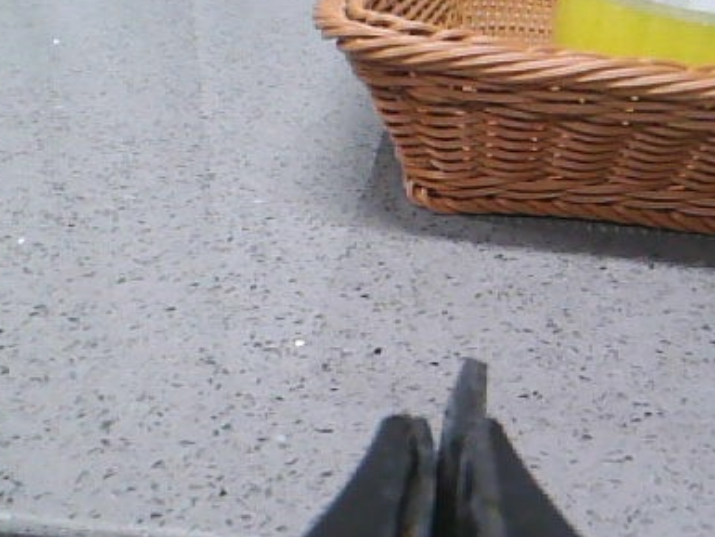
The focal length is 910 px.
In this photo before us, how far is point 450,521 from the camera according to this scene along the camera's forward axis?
0.10 metres

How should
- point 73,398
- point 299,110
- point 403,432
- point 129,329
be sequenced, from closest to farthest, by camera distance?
1. point 403,432
2. point 73,398
3. point 129,329
4. point 299,110

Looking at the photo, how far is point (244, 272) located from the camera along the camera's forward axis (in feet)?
0.91

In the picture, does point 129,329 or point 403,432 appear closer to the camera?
point 403,432

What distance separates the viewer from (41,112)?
378 mm

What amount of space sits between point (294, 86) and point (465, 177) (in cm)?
14.9

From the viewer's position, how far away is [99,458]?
20.7cm

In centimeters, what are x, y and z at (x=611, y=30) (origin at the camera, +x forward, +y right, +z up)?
(32.4, 9.2, 8.6)

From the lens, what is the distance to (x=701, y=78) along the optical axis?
0.804 ft

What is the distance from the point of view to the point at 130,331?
249 mm

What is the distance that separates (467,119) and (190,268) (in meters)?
0.09

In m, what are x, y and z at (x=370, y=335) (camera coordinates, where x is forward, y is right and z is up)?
(0.250, 0.004, -0.018)

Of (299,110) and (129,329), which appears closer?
(129,329)

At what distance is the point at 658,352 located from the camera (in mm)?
246

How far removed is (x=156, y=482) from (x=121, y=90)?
24.5 cm

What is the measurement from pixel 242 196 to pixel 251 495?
144mm

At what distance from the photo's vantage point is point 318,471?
0.667 feet

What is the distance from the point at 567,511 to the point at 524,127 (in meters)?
0.12

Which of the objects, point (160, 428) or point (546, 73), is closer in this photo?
point (160, 428)

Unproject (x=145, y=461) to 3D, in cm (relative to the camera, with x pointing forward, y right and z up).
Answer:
(20.6, -4.6, -4.2)

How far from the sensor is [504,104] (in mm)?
264

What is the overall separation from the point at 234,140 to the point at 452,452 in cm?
26.6

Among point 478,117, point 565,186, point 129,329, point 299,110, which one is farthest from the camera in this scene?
point 299,110
